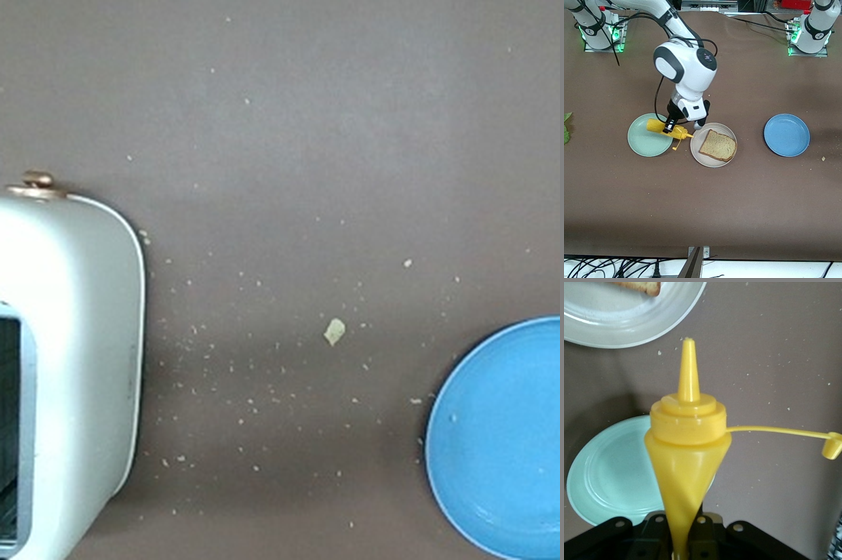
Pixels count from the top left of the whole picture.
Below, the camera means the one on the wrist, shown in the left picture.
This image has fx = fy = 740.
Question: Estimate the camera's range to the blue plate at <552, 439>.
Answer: About 21.9 inches

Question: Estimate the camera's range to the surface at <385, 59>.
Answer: About 21.2 inches

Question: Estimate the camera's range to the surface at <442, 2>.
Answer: About 21.0 inches

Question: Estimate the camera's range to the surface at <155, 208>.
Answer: About 21.8 inches

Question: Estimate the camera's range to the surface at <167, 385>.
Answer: About 22.3 inches

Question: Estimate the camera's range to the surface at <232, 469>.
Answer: About 22.5 inches

